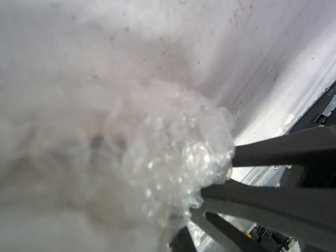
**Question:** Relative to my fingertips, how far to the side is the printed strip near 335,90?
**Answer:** That's 0.279 metres to the right.

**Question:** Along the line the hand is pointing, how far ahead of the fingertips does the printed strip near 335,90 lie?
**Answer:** 0.206 metres along the approach axis.

